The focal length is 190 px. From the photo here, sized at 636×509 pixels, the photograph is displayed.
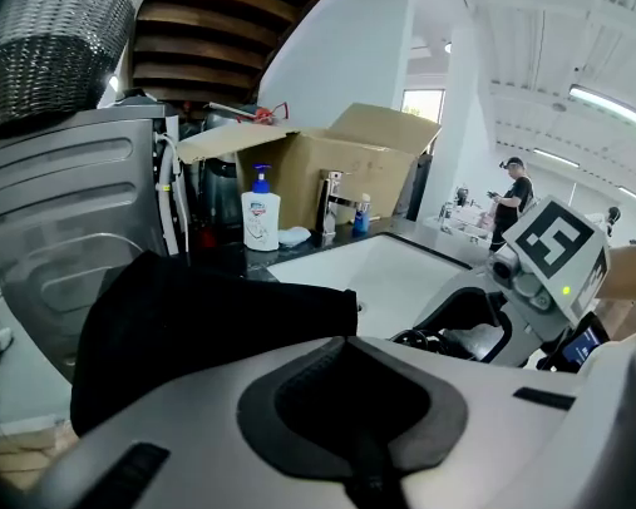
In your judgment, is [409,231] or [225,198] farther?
[225,198]

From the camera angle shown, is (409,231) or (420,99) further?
(420,99)

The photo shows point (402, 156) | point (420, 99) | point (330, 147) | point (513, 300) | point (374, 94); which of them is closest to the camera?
point (513, 300)

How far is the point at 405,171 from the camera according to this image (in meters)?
0.679

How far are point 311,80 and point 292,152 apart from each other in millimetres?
1287

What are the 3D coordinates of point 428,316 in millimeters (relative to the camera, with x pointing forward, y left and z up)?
(187, -122, -72)

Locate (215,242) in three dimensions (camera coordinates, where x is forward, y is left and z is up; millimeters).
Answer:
(872, 496, 54)

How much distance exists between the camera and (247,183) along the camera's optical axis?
665 mm

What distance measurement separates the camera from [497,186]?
322.1 centimetres

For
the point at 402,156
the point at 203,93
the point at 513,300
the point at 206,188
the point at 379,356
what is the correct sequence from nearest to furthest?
1. the point at 379,356
2. the point at 513,300
3. the point at 402,156
4. the point at 206,188
5. the point at 203,93

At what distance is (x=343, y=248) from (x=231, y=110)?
85.1 cm

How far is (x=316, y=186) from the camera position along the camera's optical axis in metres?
0.479

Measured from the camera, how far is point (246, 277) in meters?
0.306

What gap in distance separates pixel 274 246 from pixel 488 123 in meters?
5.056

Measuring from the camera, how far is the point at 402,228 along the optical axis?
2.180ft

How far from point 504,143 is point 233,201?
6371 millimetres

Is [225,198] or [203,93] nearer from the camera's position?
[225,198]

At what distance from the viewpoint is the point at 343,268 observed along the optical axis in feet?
1.679

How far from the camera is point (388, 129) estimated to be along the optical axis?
0.773m

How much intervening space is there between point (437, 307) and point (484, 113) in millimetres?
4473

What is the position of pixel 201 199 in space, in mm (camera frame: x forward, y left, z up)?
(1311, 887, 400)

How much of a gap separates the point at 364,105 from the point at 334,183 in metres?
0.822

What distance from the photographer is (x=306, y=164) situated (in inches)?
17.04
